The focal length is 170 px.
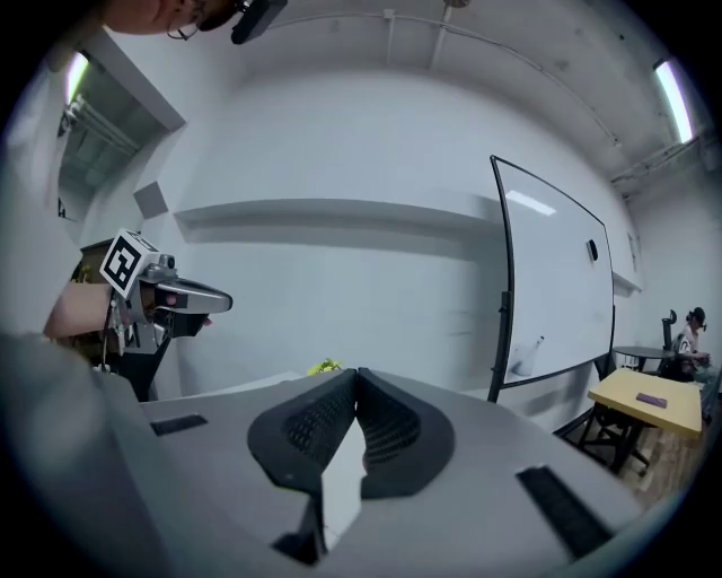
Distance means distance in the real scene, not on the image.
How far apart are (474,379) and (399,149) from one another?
120.9 cm

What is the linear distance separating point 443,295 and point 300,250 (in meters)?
0.713

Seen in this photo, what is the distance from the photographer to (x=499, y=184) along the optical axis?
0.490 metres

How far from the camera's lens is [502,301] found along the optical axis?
1.532ft

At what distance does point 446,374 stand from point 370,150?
112.6 centimetres

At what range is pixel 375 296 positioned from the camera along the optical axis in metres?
0.760

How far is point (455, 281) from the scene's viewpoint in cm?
76.6

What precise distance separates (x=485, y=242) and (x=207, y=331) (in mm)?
1603

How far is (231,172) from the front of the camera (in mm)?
650

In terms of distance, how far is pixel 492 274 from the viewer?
767 mm

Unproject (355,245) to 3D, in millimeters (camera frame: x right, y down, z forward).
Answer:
(-28, -191, 773)

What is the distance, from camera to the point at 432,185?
645 mm

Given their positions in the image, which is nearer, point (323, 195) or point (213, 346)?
point (323, 195)

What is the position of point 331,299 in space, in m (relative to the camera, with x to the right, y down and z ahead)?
(-0.139, 0.059, 0.757)

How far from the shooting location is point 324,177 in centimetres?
64.4

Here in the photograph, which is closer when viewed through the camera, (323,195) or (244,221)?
(323,195)

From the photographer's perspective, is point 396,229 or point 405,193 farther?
point 396,229

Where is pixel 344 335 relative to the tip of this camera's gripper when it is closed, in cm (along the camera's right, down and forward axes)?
(-7.1, 16.9, 64.2)

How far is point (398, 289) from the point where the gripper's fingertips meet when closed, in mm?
680

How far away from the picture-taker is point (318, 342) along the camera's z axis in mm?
745

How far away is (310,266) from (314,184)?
36.3 centimetres

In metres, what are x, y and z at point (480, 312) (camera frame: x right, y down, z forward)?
(0.597, 0.129, 0.756)

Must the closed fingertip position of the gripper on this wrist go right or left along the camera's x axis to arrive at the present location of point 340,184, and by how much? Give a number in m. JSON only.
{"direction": "left", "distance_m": 0.084}

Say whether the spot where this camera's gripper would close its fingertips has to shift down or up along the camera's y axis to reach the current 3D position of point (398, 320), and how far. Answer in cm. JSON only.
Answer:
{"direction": "down", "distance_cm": 9.9}

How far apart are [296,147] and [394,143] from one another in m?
0.475
